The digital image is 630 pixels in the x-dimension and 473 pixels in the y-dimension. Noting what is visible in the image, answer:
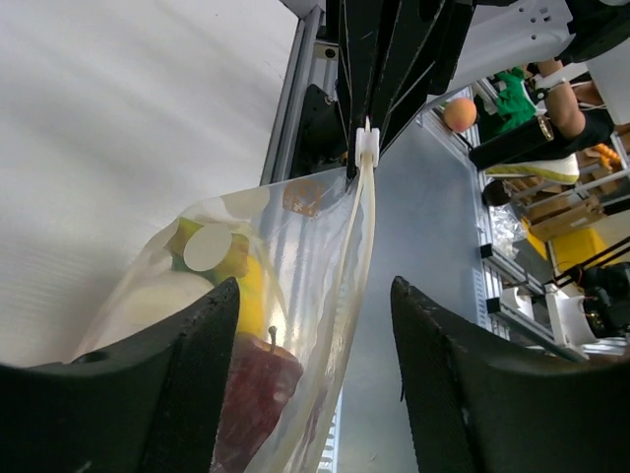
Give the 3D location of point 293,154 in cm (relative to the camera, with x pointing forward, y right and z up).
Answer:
(50.0, -3.2, 11.1)

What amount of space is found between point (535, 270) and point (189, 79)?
13.086 ft

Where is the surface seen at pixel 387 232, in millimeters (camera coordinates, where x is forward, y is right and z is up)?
(596, 107, 12)

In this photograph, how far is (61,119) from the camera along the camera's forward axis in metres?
0.321

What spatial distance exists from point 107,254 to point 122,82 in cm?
17.7

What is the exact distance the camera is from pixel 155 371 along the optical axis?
75 mm

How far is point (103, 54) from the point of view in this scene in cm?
36.8

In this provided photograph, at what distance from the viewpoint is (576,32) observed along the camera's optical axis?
1.343ft

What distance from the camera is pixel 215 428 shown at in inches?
4.59

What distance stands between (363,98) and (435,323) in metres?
0.107

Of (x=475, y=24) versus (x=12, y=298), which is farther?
(x=475, y=24)

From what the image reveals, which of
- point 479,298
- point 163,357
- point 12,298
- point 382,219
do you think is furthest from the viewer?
point 479,298

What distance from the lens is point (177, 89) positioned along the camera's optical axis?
0.415 m

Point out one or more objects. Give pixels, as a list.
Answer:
- zipper (369, 212)
- red apple (257, 384)

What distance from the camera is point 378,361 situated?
489mm

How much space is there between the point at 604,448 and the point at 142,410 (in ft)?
0.230

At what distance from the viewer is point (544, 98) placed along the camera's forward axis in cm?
129.8

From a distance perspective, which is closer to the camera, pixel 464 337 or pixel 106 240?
pixel 464 337
